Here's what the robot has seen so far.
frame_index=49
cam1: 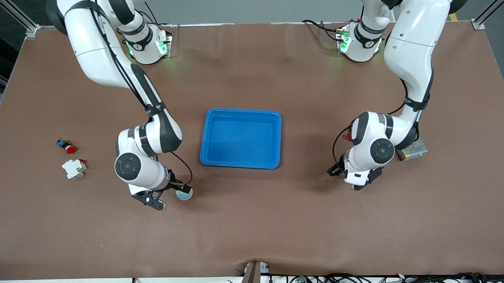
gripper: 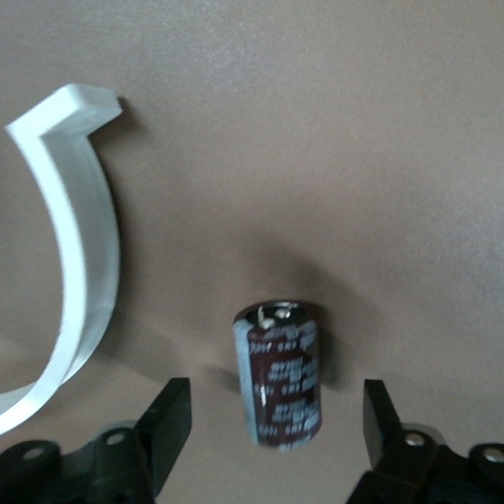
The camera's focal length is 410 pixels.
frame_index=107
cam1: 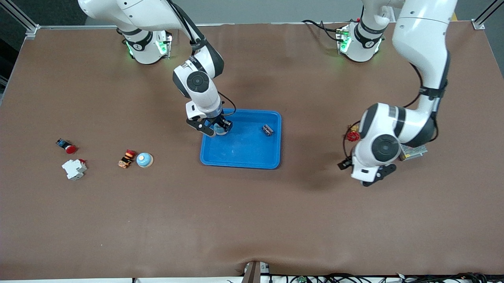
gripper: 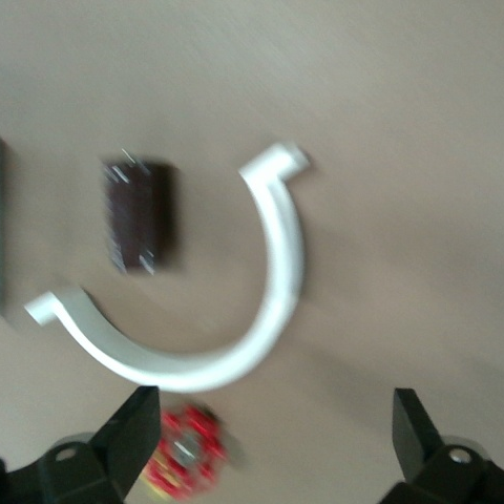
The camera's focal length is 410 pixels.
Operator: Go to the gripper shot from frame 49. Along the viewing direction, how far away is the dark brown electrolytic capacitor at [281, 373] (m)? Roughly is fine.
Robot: Around 0.14 m.
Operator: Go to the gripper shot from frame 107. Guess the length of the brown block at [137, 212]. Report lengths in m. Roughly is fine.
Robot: around 0.06 m
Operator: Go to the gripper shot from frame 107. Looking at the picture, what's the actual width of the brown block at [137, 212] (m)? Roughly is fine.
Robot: Roughly 0.03 m.
